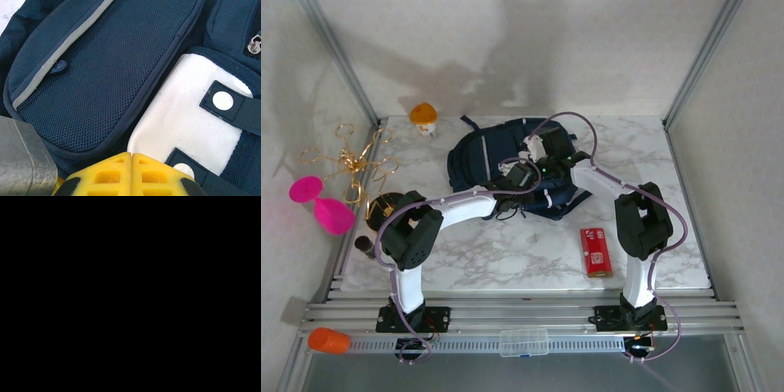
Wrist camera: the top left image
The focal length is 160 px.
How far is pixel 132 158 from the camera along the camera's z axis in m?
0.082

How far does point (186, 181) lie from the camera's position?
0.061 m

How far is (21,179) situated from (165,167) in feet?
0.179

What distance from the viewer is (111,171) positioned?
7.1cm

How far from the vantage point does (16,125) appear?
60 mm

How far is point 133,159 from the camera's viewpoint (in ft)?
0.263

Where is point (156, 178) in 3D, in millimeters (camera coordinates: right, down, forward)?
(12, 35, 72)

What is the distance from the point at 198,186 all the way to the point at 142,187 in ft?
0.068

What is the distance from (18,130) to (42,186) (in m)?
0.022

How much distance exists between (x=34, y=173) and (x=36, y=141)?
0.013 meters

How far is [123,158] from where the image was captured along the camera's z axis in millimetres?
81

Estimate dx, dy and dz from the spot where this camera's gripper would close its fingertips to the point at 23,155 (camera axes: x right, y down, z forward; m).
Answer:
(-0.036, -0.018, -0.041)

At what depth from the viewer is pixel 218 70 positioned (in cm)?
13.3

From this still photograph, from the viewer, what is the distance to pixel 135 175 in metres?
0.065

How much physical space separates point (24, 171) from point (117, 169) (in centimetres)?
3.5

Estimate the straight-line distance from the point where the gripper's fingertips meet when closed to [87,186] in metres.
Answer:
0.039

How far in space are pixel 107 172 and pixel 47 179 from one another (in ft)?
0.079

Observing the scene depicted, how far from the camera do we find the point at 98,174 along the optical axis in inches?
2.74

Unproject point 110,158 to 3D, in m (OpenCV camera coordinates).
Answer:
(-0.010, 0.030, 0.081)

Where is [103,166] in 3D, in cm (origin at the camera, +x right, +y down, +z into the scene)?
(-1.2, 3.1, 7.3)
